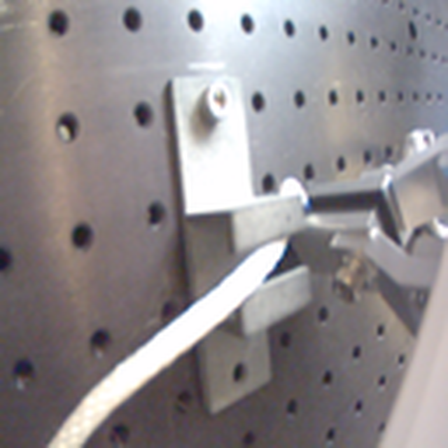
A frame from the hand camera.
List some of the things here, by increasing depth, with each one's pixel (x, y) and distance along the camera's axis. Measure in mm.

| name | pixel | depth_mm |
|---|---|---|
| metal bracket | [222, 218] | 102 |
| metal pegboard | [92, 267] | 102 |
| metal screw | [218, 96] | 122 |

